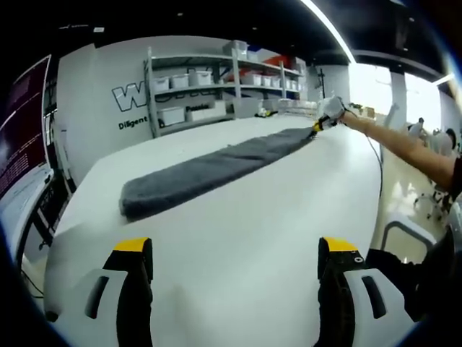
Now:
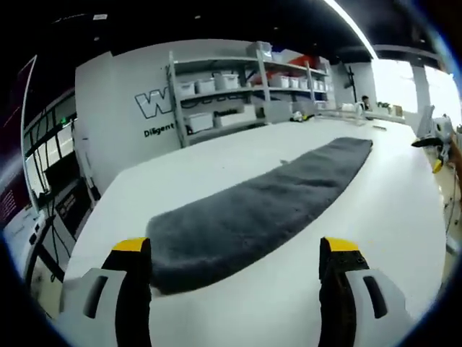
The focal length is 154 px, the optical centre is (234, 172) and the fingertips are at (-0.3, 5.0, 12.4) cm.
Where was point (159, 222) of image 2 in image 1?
[131, 184]
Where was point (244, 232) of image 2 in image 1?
[187, 185]
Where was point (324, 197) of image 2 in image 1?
[249, 165]
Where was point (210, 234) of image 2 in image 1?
[164, 187]
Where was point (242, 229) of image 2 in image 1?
[187, 184]
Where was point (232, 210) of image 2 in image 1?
[183, 174]
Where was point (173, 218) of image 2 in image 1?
[142, 180]
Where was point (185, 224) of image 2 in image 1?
[149, 182]
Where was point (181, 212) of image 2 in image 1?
[148, 177]
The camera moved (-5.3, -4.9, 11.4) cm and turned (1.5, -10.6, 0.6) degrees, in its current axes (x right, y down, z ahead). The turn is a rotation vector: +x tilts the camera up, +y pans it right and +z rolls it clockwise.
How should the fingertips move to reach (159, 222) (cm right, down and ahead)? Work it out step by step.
In image 1: (131, 184)
Lens distortion: too large to triangulate
Depth by eye ~ 24.0 cm
Right of the camera ~ -13.4 cm
Down from the camera ~ 8.8 cm
From the fingertips = (right, down, depth) - fingertips = (-13.4, 8.8, 24.0) - (-0.3, 5.0, 12.4) = (-13.1, 3.8, 11.6) cm
Between the fingers? no
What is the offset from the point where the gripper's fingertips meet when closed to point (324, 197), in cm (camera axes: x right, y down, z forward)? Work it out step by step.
In image 1: (249, 165)
Lens distortion: too large to triangulate
Depth by eye ~ 22.4 cm
Right of the camera ~ 15.2 cm
Down from the camera ~ 4.2 cm
From the fingertips = (right, down, depth) - fingertips = (15.2, 4.2, 22.4) - (-0.3, 5.0, 12.4) = (15.5, -0.8, 10.0) cm
Between the fingers? no
